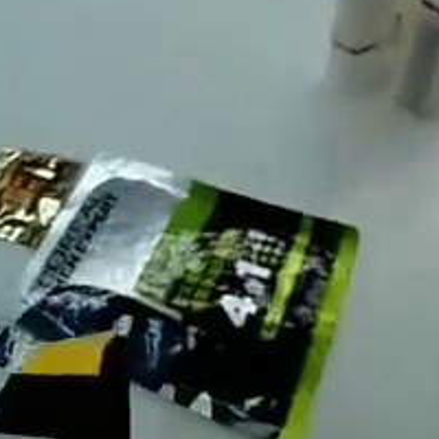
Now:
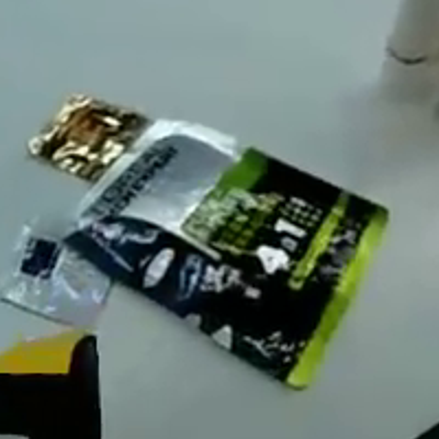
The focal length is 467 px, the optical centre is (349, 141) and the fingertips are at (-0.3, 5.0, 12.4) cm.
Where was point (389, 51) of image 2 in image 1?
[334, 42]
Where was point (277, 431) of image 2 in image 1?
out of view
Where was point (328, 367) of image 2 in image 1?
[319, 419]
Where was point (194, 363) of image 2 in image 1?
[178, 435]
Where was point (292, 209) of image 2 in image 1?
[251, 246]
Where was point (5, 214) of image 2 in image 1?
out of view
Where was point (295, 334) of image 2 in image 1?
[277, 392]
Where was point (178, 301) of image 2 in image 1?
[147, 373]
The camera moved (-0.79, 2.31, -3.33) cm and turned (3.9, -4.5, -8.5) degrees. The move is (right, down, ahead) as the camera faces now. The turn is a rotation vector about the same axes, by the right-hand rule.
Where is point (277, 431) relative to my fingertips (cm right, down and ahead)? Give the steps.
Same point in image 1: out of view, so can't triangulate
Depth by eye ~ 17.6 cm
Right of the camera ~ -3.2 cm
Down from the camera ~ 12.8 cm
From the fingertips = (right, down, depth) - fingertips = (-3.2, 12.8, 17.6) - (-0.3, 5.0, 12.4) = (-2.9, 7.8, 5.2) cm
Would closing now pinch that exact spot? no
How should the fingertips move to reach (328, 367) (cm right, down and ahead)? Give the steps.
Same point in image 1: (319, 419)
Lens distortion: too large to triangulate
Depth by eye ~ 20.2 cm
Right of the camera ~ -1.0 cm
Down from the camera ~ 10.7 cm
From the fingertips = (right, down, depth) - fingertips = (-1.0, 10.7, 20.2) - (-0.3, 5.0, 12.4) = (-0.7, 5.7, 7.8) cm
Would closing now pinch that exact spot? no
